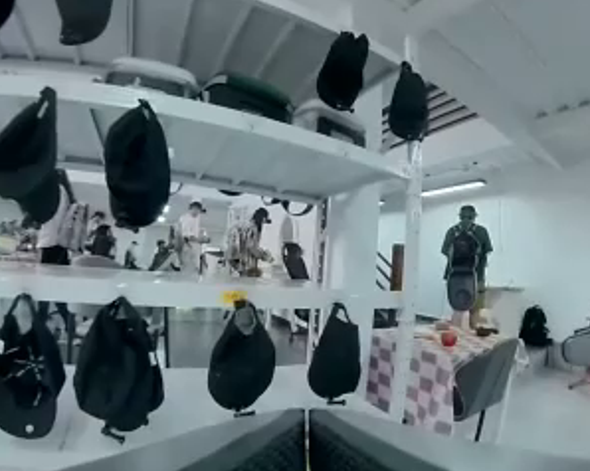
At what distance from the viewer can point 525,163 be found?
370.9 cm

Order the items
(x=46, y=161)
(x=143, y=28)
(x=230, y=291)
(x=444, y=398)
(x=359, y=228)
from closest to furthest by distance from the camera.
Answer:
(x=46, y=161)
(x=230, y=291)
(x=143, y=28)
(x=444, y=398)
(x=359, y=228)

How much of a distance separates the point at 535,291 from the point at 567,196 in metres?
1.355

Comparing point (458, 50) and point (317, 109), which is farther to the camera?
point (458, 50)

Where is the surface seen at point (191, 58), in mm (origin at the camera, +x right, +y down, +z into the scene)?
(-412, -713, 1088)

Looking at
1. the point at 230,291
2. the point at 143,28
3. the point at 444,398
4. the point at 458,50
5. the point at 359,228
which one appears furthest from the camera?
the point at 458,50

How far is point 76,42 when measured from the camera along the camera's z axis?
542mm

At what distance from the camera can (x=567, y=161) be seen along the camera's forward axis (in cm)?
318.0

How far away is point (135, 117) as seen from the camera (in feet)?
1.843

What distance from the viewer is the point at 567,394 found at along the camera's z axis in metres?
2.107

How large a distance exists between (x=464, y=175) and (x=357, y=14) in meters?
3.729

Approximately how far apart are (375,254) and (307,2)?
4.915ft

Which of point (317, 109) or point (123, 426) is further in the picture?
point (317, 109)

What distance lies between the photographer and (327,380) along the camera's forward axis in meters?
0.733

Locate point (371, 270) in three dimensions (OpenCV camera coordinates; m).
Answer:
(0.376, 0.168, 1.439)

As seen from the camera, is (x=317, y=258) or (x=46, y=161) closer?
(x=46, y=161)

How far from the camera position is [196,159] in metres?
0.996

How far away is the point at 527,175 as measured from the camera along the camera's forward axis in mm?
3668

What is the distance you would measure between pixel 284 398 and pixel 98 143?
1.044m

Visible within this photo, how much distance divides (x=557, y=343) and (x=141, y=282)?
4.563 meters

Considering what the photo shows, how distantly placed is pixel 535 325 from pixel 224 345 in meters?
4.364

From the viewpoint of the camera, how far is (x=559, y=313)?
3016mm

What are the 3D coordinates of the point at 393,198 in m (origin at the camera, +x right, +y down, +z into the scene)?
(1.677, -0.646, 5.004)
